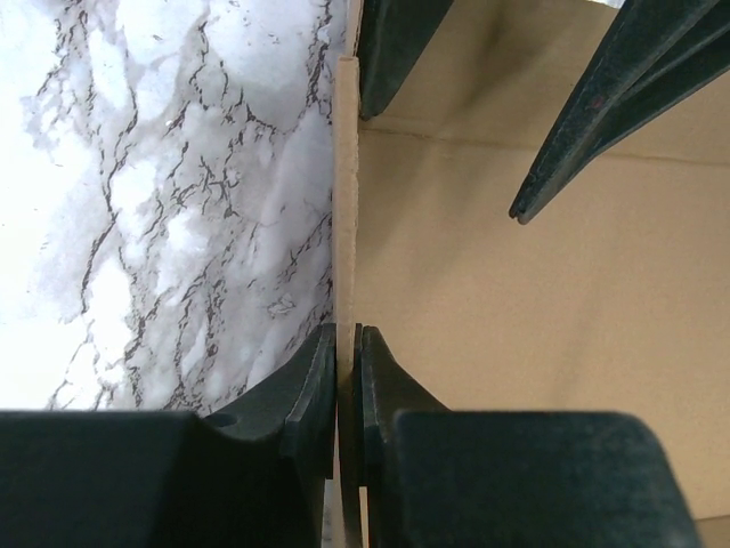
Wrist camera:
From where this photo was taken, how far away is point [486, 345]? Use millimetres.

197 millimetres

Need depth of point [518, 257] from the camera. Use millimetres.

201 millimetres

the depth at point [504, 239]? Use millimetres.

200 millimetres

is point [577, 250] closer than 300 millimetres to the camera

Yep

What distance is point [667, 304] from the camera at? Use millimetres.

219 millimetres

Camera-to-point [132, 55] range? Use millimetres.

170 millimetres

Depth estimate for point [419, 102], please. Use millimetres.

187 millimetres

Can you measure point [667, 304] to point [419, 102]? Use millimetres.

157 millimetres

